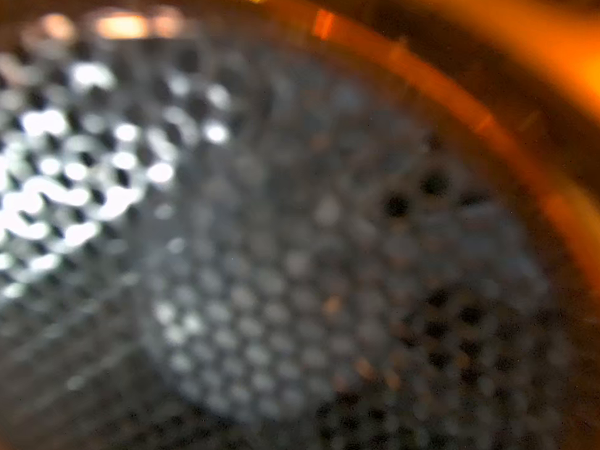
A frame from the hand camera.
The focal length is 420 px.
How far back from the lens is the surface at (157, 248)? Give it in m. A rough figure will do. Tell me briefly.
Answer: In this image, the depth of the surface at (157, 248) is roughly 0.05m.
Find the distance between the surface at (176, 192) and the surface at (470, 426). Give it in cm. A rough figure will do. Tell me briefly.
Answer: The estimated distance from the surface at (470, 426) to the surface at (176, 192) is 5cm.
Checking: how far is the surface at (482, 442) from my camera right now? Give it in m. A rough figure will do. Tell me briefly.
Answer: From the lens, the surface at (482, 442) is about 0.06m away.
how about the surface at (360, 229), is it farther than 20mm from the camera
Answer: Yes.
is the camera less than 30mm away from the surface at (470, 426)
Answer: No.
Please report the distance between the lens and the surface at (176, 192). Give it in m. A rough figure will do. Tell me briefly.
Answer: The camera sees the surface at (176, 192) at a depth of 0.05m.
